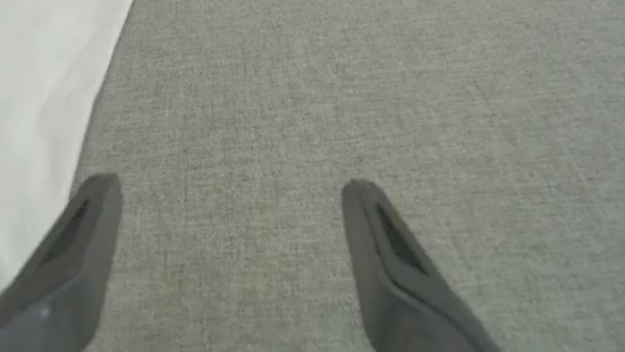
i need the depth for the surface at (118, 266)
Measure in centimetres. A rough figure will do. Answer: About 13 centimetres from the camera.
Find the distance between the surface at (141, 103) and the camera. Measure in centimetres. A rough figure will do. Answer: Depth: 17 centimetres.
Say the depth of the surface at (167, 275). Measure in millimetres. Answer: That's 132 millimetres.
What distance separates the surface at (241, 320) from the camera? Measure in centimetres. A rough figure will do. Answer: Roughly 12 centimetres.
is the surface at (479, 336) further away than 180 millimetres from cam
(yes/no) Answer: No
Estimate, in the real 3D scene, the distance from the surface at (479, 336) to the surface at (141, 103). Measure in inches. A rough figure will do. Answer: roughly 5 inches
